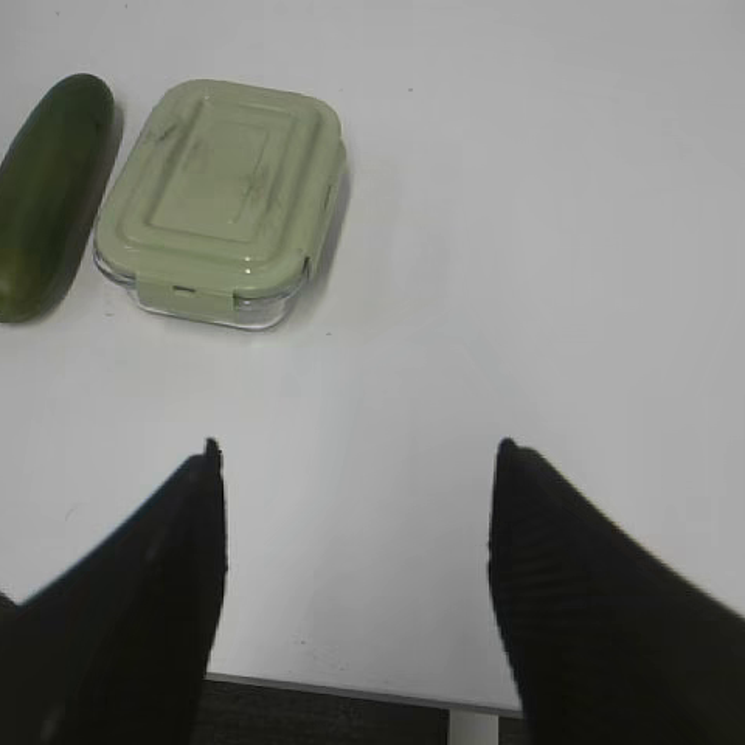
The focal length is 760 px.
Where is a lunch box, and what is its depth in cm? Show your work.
Position in the image: (222, 202)
Endpoints: (118, 176), (333, 230)
Apparent span = sqrt((333 - 118)**2 + (230 - 176)**2) = 222 px
Real span ~ 11.1 cm
Depth = focal length * real span / apparent span = 760 * 11.1 / 222 = 38.0 cm
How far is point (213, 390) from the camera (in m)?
0.385
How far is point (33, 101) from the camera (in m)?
0.493
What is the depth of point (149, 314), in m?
0.408
